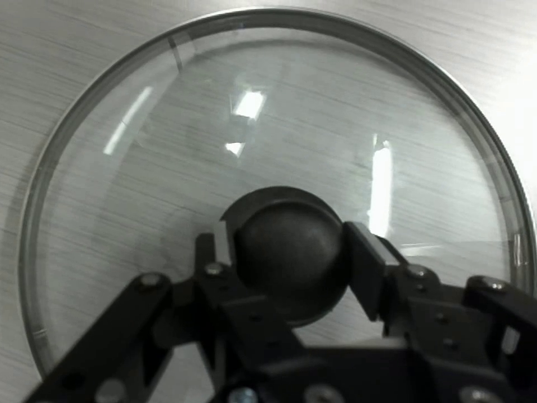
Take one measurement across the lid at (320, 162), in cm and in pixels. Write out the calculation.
Real size: about 25.3 cm
Opposite edges: (23, 211), (495, 134)
Size in pixels = sqrt((495 - 23)^2 + (211 - 134)^2) = 478 px
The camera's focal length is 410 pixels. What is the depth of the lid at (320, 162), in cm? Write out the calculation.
Distance = focal length * real size / size in pixels = 410 * 25.3 / 478 = 21.7 cm
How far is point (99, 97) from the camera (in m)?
0.230
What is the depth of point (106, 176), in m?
0.230
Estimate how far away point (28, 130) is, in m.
0.235
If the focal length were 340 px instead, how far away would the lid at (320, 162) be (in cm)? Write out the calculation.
Distance = focal length * real size / size in pixels = 340 * 25.3 / 478 = 18.0 cm
